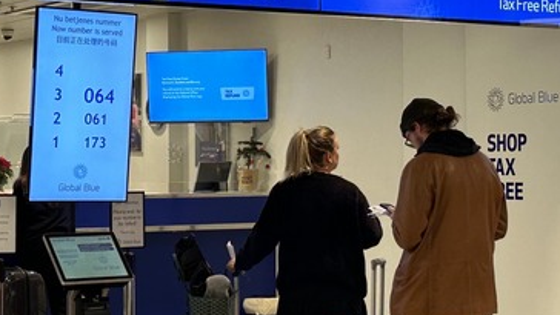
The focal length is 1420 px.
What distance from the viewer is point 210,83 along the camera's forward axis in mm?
11968

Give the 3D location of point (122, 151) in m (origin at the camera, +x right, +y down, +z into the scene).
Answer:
(-0.69, -0.03, 6.17)

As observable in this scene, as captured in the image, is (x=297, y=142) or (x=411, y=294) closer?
(x=411, y=294)

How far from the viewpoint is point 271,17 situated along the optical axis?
12023mm

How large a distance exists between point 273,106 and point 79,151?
597cm

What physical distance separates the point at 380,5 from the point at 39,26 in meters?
1.50

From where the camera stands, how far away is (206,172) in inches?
449

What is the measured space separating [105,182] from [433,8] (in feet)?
5.45

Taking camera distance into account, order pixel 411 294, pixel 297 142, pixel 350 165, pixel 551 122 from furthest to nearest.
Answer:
pixel 350 165, pixel 551 122, pixel 297 142, pixel 411 294

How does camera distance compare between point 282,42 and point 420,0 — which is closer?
point 420,0

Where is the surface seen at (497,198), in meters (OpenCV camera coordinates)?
(0.86, 0.17, 5.66)

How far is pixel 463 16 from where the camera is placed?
6.52 m

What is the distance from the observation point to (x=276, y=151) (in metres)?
11.9

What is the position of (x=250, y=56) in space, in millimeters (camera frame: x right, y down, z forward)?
(-251, -845, 11844)

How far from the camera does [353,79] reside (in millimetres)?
10809

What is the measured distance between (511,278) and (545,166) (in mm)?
680

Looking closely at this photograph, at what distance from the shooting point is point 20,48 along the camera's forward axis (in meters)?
17.6

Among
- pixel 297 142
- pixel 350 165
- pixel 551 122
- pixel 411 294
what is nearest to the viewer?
pixel 411 294

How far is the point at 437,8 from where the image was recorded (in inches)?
253

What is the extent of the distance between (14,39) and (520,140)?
10.4m

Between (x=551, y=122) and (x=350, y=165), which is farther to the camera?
(x=350, y=165)

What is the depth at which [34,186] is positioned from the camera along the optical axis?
19.4 feet

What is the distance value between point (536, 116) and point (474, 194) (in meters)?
2.62
